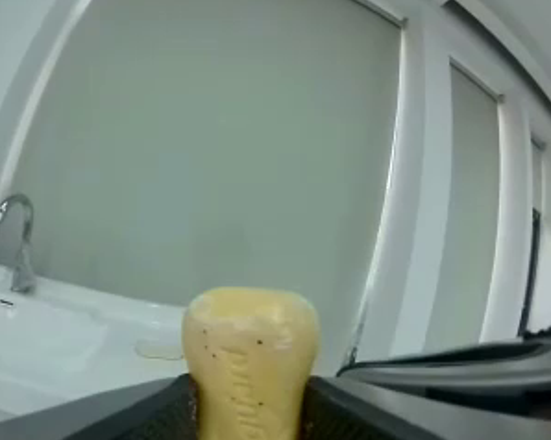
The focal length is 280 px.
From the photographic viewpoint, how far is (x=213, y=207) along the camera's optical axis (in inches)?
40.75

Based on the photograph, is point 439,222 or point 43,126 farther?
point 439,222

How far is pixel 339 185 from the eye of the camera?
1266 millimetres

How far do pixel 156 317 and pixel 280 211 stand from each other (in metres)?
0.635

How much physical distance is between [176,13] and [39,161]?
0.837 m

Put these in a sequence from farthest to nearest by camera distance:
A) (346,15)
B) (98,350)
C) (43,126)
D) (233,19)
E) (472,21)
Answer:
(472,21) > (346,15) > (233,19) > (43,126) > (98,350)

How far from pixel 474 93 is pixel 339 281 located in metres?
1.739

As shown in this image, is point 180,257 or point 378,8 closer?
point 180,257

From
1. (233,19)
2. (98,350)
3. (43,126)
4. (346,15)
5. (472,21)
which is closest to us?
(98,350)

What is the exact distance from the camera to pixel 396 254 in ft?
4.038

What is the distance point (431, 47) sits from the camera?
1370mm

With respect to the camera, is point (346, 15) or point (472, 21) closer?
point (346, 15)

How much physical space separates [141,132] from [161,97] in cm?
16.6

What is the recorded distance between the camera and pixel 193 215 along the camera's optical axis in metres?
1.002

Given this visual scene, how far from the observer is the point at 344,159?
4.222 feet

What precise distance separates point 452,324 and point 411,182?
915 mm

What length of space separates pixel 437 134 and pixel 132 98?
1.382 meters

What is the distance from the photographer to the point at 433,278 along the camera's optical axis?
119.3 cm

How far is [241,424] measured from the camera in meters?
0.078

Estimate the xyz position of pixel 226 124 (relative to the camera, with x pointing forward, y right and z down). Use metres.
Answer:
(1.075, -0.191, -0.382)

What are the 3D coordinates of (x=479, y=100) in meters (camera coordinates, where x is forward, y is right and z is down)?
(1.763, 1.503, -0.884)

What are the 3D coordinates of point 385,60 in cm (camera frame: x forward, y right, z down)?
(146.4, 64.0, -92.0)

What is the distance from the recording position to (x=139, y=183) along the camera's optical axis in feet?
3.050
